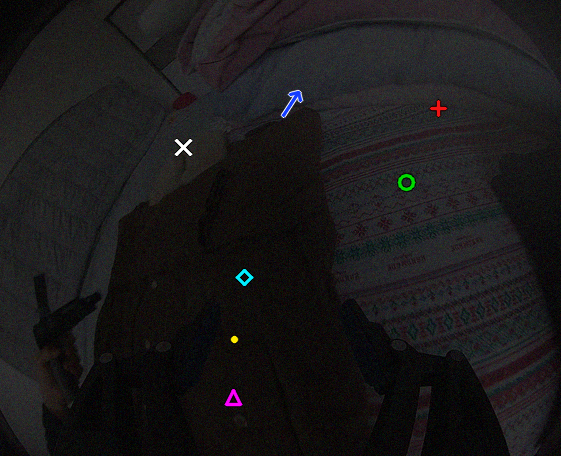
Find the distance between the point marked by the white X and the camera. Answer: 0.533 meters
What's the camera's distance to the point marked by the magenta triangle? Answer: 0.184 meters
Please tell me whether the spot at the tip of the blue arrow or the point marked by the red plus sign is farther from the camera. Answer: the spot at the tip of the blue arrow
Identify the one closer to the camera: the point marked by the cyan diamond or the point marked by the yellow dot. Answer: the point marked by the yellow dot
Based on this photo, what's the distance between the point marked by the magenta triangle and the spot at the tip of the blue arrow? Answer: 0.484 meters
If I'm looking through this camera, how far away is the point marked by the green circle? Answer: 0.220 meters
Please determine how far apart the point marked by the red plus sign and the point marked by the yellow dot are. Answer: 0.451 meters
